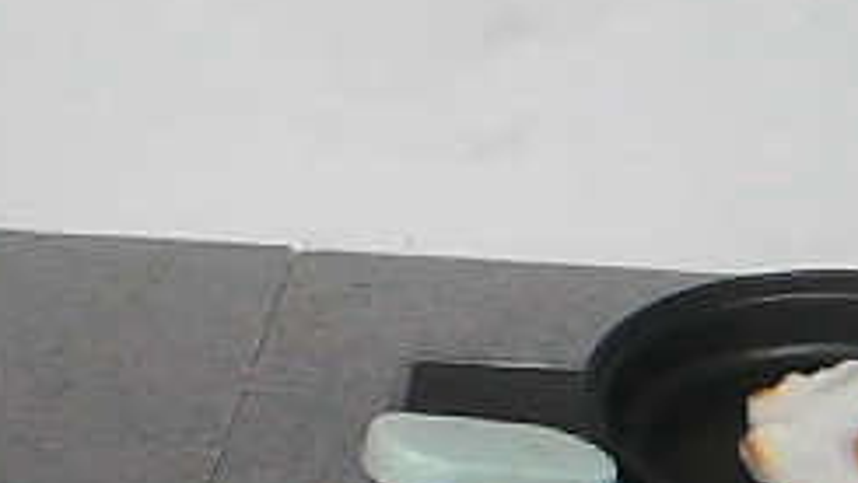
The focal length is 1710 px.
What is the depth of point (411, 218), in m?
0.737
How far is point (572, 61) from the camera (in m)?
0.693
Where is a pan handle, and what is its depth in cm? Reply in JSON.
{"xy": [429, 456], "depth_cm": 37.8}
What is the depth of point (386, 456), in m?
0.380
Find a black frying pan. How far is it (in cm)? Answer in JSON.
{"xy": [677, 369], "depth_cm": 50.4}
